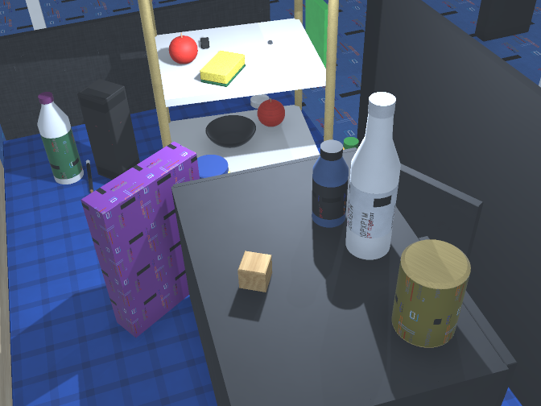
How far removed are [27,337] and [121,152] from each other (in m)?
0.459

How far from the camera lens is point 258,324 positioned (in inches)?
30.33

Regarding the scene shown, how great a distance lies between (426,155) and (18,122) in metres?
1.075

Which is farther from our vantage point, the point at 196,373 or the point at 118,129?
the point at 118,129

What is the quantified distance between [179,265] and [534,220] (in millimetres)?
688

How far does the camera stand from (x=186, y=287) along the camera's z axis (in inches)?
44.76

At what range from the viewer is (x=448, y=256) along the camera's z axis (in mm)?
697

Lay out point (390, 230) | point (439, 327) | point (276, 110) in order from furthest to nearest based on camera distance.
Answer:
point (276, 110) > point (390, 230) > point (439, 327)

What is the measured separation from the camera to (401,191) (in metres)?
1.017

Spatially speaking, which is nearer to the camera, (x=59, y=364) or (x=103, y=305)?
(x=59, y=364)

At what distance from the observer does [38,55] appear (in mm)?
1573

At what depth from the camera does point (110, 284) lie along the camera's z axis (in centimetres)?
102.7

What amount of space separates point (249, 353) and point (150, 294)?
0.372 metres

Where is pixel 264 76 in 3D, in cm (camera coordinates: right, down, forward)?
(-1.2, -25.2, 125.6)

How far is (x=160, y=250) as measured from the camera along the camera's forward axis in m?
1.034

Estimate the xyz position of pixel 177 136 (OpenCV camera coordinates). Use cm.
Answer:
(-22.6, -16.1, 151.6)

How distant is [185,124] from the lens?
1.555m

